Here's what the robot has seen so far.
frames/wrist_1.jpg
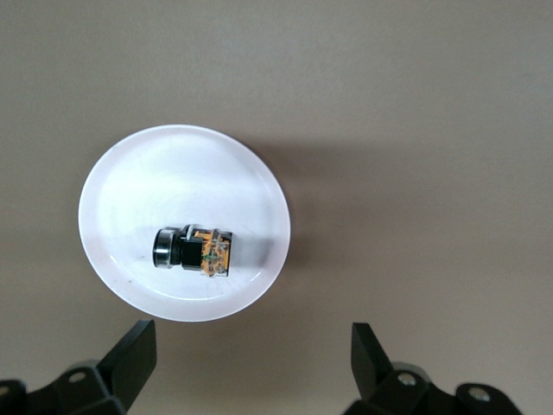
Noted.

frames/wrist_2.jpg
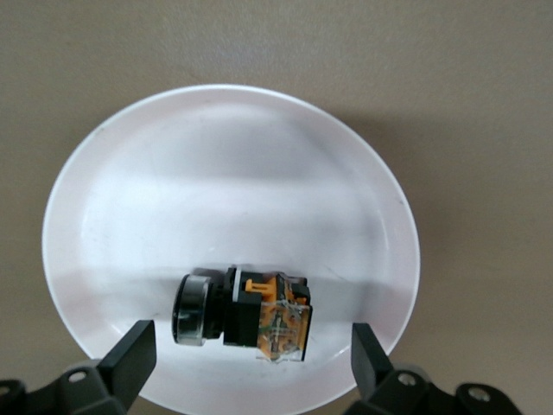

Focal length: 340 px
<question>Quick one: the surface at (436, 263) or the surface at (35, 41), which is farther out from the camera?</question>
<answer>surface at (436, 263)</answer>
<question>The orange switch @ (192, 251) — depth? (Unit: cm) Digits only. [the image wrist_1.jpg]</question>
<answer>29.0</answer>
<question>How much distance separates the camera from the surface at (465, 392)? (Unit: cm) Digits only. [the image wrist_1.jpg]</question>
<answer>9.8</answer>
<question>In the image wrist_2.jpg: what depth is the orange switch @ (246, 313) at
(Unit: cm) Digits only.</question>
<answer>16.0</answer>
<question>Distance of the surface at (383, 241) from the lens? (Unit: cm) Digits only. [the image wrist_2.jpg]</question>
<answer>17.2</answer>
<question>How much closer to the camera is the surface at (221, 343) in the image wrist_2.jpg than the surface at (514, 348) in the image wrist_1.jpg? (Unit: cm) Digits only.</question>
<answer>16.9</answer>
